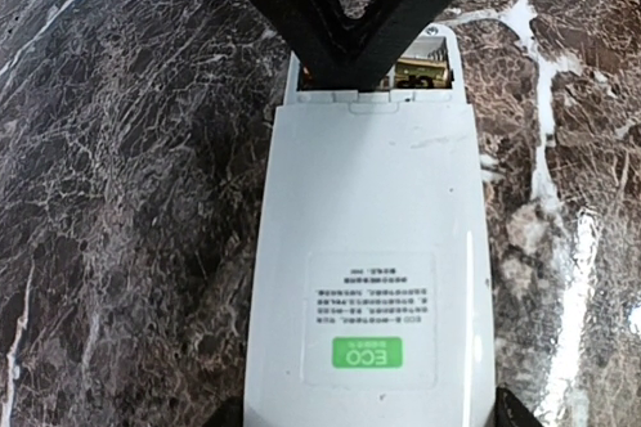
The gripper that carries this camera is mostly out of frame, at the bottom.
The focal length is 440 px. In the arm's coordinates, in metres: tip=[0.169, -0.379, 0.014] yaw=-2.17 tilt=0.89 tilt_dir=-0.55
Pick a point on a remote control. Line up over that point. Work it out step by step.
Remote control: at (370, 297)
Where the gripper would land: (369, 417)
Offset right in the image ≈ 0.001 m
Offset up in the image ≈ 0.026 m
Image right, in the arm's axes = (cos(yaw), sin(yaw)) = (cos(-2.17), sin(-2.17)) = (-0.564, -0.826)
Image up, in the arm's axes = (-sin(yaw), cos(yaw)) = (0.826, -0.564)
Move = offset right × image right + offset up × image up = 0.001 × (-0.564, -0.826) + 0.026 × (0.826, -0.564) = (0.021, -0.015) m
Target = tip + move = (0.169, -0.379) + (0.021, -0.015) = (0.190, -0.394) m
Distance to move = √(0.021² + (-0.015)²) = 0.026 m
Lined up already (within 0.02 m)? 0.026 ≥ 0.02, so no
